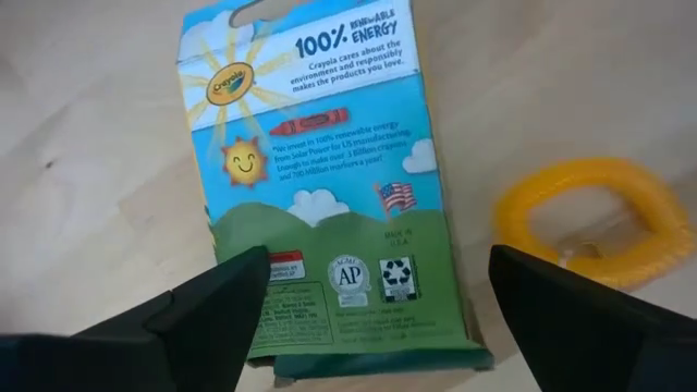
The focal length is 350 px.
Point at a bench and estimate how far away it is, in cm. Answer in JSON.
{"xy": [98, 163], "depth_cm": 14.8}
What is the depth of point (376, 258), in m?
0.104
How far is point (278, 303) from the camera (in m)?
0.110
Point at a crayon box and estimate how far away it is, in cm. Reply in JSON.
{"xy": [326, 173], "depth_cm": 10.4}
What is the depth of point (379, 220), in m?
0.103
